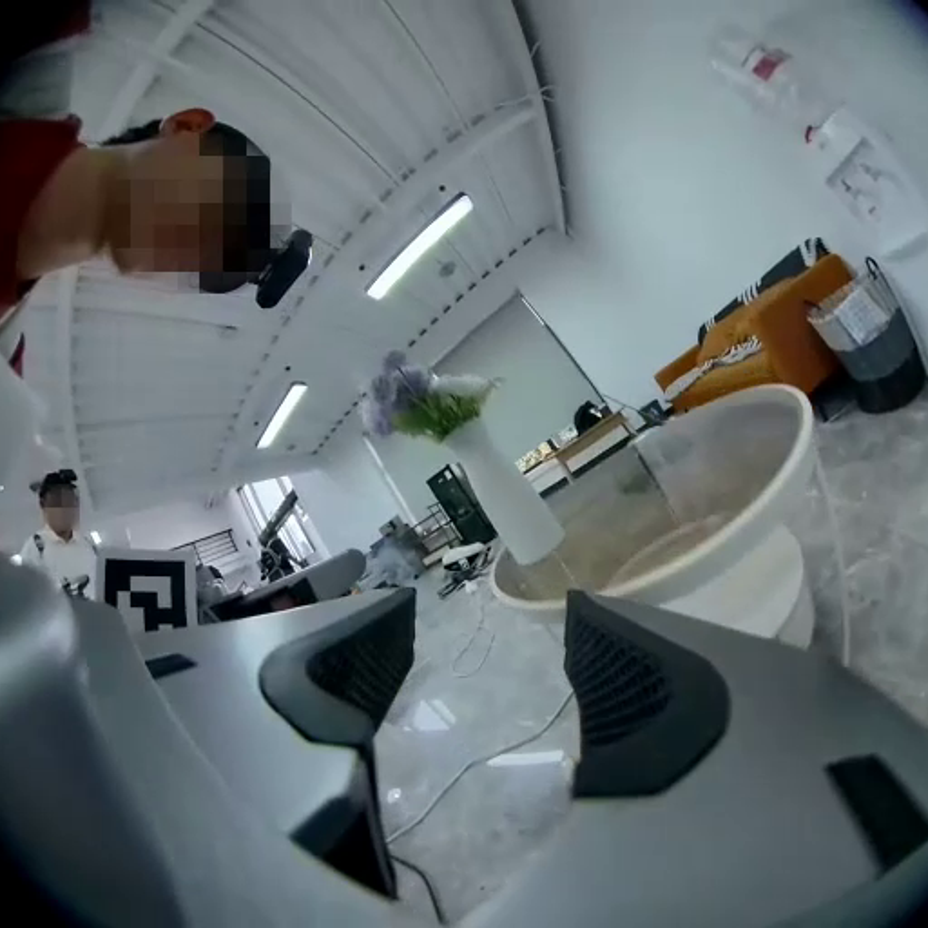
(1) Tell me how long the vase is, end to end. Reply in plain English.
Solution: Estimated 222 millimeters.
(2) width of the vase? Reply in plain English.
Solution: Approximately 74 millimeters.
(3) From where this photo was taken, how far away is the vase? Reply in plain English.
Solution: 389 millimeters, roughly.
